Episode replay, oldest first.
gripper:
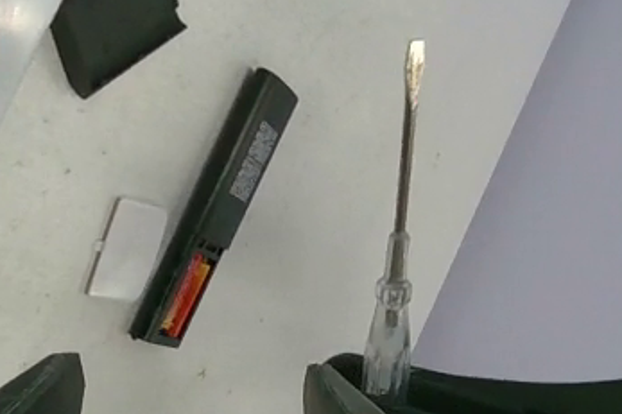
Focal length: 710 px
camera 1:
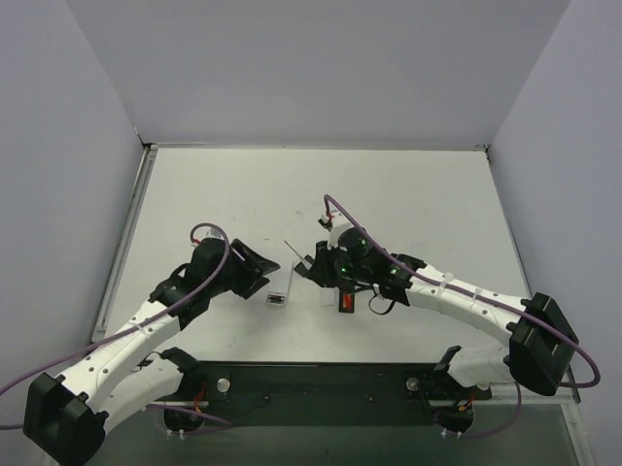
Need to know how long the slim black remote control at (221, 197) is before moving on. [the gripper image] 14.7 centimeters
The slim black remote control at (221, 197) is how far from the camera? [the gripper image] 35.4 centimeters
